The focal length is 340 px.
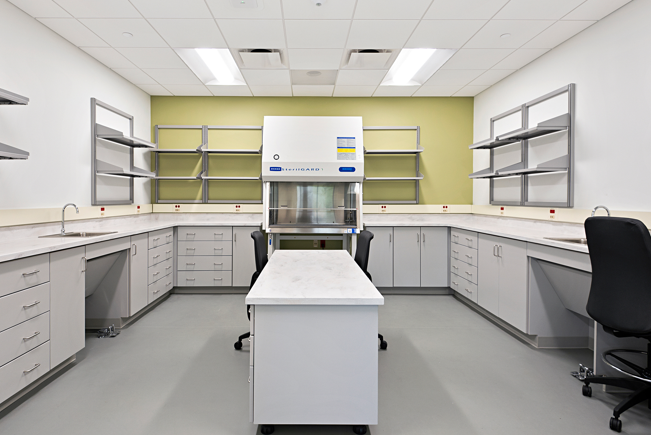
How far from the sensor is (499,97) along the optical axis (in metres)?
4.47

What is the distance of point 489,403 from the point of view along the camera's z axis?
2.10 m

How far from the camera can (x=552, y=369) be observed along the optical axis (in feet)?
8.42

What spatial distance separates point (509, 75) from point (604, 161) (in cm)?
184

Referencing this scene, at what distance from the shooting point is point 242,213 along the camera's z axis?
196 inches

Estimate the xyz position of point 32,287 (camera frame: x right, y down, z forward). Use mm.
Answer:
(-1753, 418, 1975)

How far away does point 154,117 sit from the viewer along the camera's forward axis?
193 inches

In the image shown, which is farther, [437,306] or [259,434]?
[437,306]

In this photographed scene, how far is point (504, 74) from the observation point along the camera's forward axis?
14.0ft

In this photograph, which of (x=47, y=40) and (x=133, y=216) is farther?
(x=133, y=216)

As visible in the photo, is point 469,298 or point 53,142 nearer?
point 53,142

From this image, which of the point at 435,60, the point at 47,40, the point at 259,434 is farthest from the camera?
the point at 435,60

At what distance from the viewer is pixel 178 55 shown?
355cm

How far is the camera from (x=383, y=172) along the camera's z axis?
5084 millimetres

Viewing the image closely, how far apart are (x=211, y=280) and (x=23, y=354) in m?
2.46

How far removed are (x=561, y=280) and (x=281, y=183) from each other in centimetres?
307

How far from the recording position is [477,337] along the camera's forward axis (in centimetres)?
314

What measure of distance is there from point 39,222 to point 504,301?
4142 millimetres

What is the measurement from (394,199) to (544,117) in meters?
2.07

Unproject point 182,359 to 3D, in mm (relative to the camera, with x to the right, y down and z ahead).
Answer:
(-1094, 1076, 2571)

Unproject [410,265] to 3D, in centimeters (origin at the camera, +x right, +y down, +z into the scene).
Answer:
(108, 61, 447)

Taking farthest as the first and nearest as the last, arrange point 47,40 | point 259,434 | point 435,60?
1. point 435,60
2. point 47,40
3. point 259,434

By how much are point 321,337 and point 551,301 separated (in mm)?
2273
